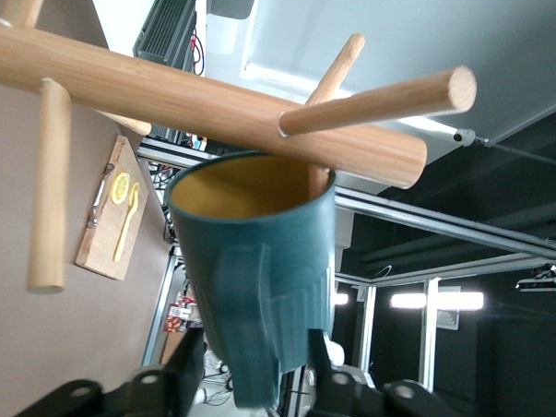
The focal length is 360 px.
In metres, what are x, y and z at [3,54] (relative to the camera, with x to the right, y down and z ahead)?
(-0.103, -0.057, 0.133)

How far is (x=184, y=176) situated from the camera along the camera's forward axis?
172 mm

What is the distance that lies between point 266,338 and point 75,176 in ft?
1.52

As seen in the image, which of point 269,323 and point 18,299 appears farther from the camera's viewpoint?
point 18,299

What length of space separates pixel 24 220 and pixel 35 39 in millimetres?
326

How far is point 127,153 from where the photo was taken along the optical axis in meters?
0.69

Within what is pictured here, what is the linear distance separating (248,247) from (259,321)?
0.097ft

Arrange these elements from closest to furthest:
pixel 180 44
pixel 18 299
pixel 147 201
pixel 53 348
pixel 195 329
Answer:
1. pixel 195 329
2. pixel 18 299
3. pixel 53 348
4. pixel 180 44
5. pixel 147 201

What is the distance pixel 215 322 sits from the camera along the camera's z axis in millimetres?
140

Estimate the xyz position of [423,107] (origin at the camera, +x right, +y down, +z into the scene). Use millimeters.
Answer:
(44, -31, 109)

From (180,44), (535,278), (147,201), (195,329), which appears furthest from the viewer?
(535,278)

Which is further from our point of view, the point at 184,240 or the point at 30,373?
the point at 30,373

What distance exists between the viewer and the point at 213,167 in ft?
0.59

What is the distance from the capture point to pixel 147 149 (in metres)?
0.77

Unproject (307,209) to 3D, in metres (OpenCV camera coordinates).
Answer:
(0.011, 0.001, 0.134)

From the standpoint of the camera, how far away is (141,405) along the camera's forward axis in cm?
9.7

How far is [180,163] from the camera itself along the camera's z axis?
786 millimetres

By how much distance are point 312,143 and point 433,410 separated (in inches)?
4.03

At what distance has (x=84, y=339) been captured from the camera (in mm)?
721

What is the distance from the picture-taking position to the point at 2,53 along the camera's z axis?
13.3 centimetres

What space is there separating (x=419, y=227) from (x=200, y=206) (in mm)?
832

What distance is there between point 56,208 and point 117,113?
0.05 metres

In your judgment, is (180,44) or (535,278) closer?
(180,44)
